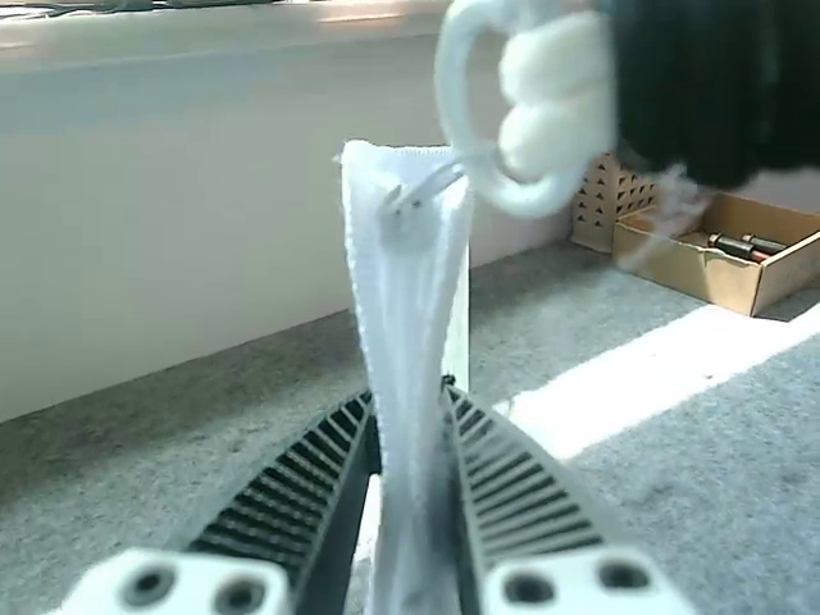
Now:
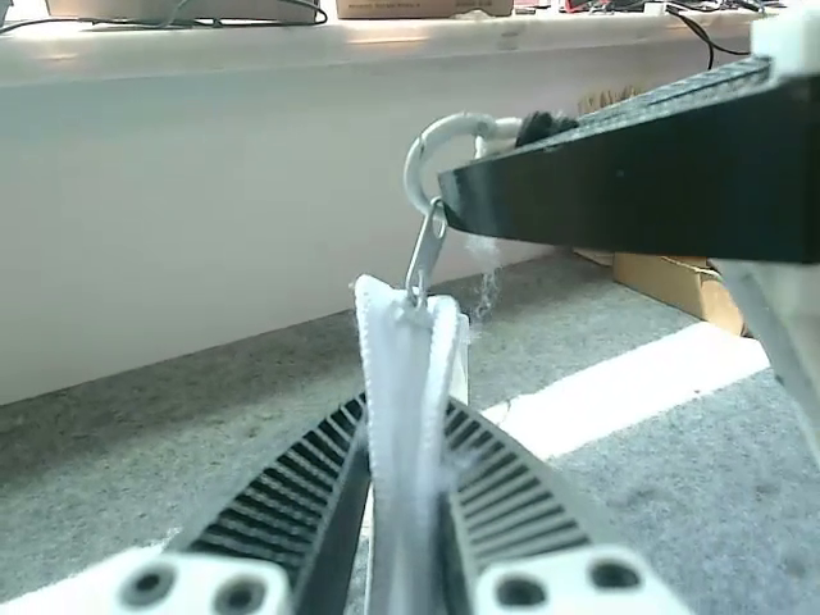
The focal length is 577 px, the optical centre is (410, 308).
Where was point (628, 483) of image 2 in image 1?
[644, 479]
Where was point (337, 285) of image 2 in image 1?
[324, 286]
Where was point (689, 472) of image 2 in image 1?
[708, 464]
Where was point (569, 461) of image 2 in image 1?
[579, 460]
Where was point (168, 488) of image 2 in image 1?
[146, 513]
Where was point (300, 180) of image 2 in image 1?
[278, 177]
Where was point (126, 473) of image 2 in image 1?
[102, 498]
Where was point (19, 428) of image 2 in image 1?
out of view
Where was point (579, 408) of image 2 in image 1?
[586, 401]
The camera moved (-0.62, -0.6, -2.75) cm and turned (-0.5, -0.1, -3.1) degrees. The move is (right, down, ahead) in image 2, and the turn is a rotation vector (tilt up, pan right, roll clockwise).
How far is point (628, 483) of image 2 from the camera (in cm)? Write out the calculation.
Match in image 1: (644, 479)
Lens distortion: small
Without the rotation = (644, 479) rotated by (0.5, 0.1, 3.1) degrees = (635, 486)
Parallax in x = 635 - 628 = 7 px, too small to triangulate
Estimated depth ≈ 37.0 cm
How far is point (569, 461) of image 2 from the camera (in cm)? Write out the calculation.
Match in image 1: (579, 460)
Lens distortion: small
Without the rotation = (579, 460) rotated by (0.5, 0.1, 3.1) degrees = (571, 464)
Parallax in y = 464 - 461 = 3 px, too small to triangulate
Estimated depth ≈ 38.7 cm
